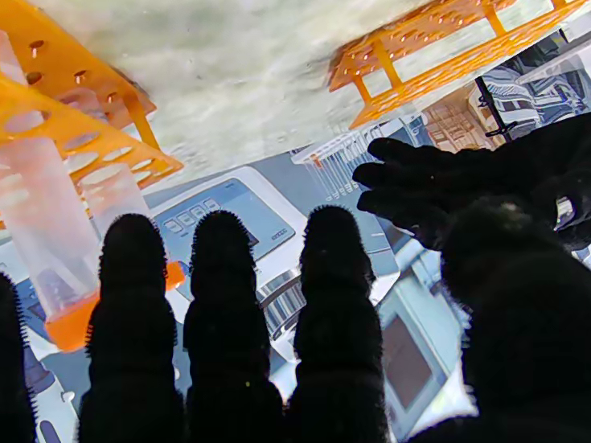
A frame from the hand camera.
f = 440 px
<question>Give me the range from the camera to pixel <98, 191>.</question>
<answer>21.5 cm</answer>
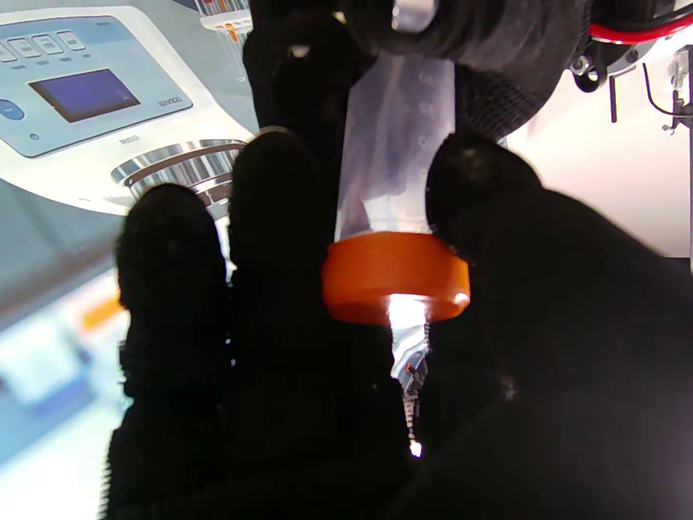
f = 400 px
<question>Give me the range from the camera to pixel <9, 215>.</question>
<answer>49.5 cm</answer>
